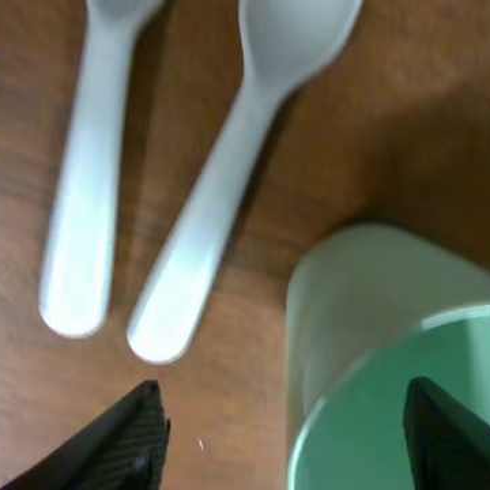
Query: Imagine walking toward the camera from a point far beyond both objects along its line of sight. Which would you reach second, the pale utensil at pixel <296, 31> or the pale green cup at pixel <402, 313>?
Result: the pale green cup
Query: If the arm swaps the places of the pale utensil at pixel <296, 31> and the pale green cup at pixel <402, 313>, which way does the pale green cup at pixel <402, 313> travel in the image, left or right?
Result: left
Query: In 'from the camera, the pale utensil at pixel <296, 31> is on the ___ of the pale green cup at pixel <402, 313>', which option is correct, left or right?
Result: left
